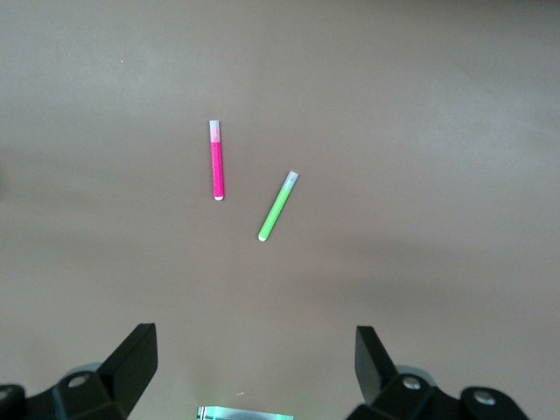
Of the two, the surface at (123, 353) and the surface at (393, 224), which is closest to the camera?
surface at (123, 353)
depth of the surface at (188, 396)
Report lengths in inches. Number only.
26.2
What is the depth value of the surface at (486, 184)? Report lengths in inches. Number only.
23.5
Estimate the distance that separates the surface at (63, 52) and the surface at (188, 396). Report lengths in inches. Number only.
25.8
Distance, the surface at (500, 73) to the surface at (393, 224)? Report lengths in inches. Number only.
12.0
